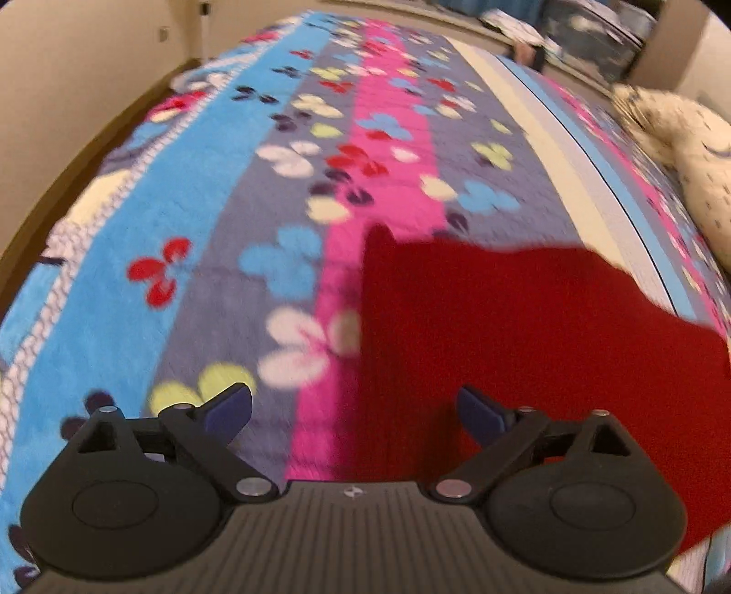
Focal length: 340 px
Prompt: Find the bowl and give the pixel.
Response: No bowl visible.

Prompt: Where in the image can you see a red knit?
Response: [525, 329]

